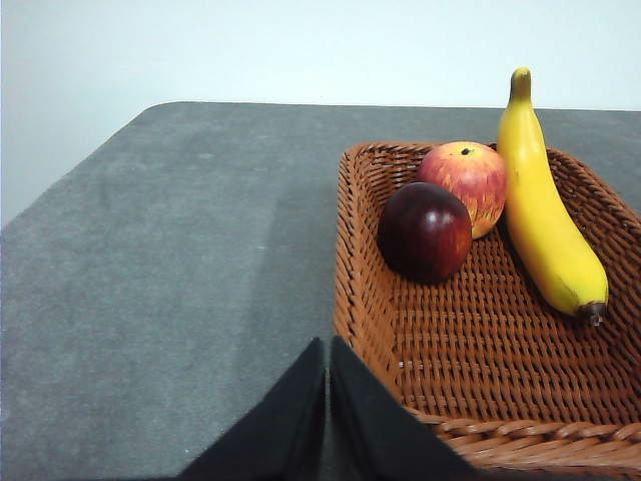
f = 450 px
Query: Camera-to-surface at (127, 450) range in cm? Tell me briefly.
Result: Roughly 22.2 centimetres.
Query: Camera-to-wicker basket at (481, 392) range in cm? Tell me briefly.
Result: Roughly 24.4 centimetres.
Query: Camera-to-surface at (73, 364) range in cm? Tell me briefly.
Result: Roughly 26.6 centimetres.
Query: Camera-to-surface at (464, 395) range in cm? Tell me briefly.
Result: Roughly 24.2 centimetres.
Query: Camera-to-surface at (26, 192) range in cm? Tell me briefly.
Result: Roughly 76.4 centimetres.
Query: Camera-to-surface at (549, 336) range in cm? Tell me briefly.
Result: Roughly 27.9 centimetres.
Query: When you look at this photo, can you tell me which of the two, the surface at (293, 369) or the surface at (375, 348), is positioned farther away from the camera that took it? Answer in a sentence.
Result: The farther one is the surface at (375, 348).
Query: The wicker basket at (481, 392) is how far from the surface at (127, 450) in cm? Answer in a sentence.
Result: The distance is about 18.2 centimetres.
